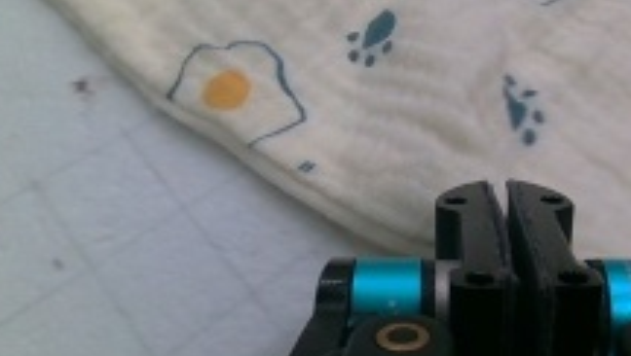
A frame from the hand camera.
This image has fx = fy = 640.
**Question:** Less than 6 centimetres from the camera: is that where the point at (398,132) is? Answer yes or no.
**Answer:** no

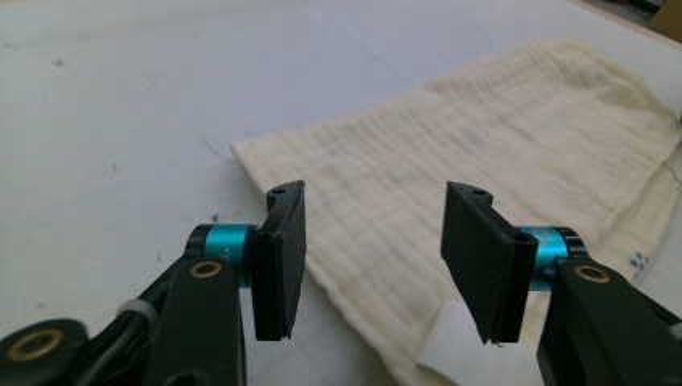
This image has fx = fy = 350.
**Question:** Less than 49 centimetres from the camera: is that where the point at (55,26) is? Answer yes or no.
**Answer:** yes

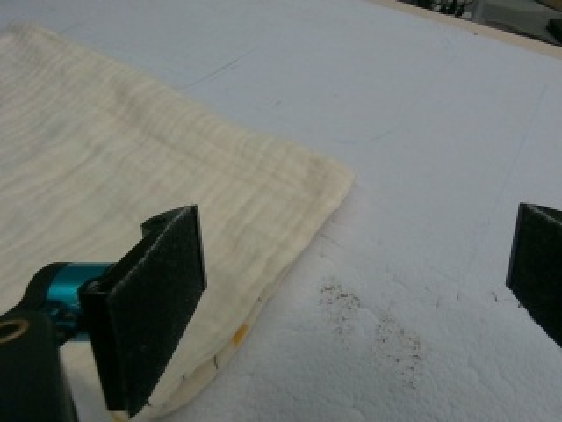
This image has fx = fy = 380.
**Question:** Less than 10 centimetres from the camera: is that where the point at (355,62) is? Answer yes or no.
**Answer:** no

